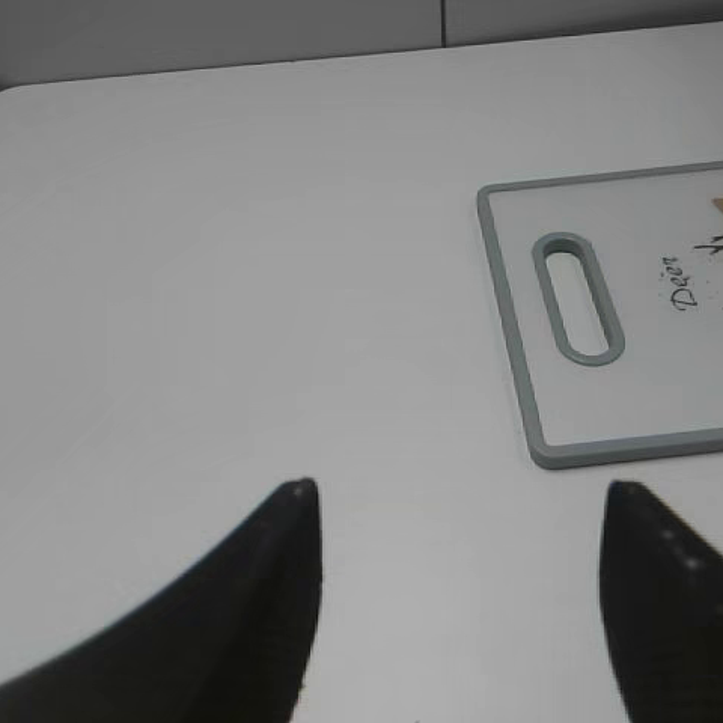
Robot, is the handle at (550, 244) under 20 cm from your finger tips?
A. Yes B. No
B
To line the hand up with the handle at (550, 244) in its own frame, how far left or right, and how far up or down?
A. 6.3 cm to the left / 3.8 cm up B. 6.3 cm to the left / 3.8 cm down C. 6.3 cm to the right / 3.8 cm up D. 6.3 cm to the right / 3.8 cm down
D
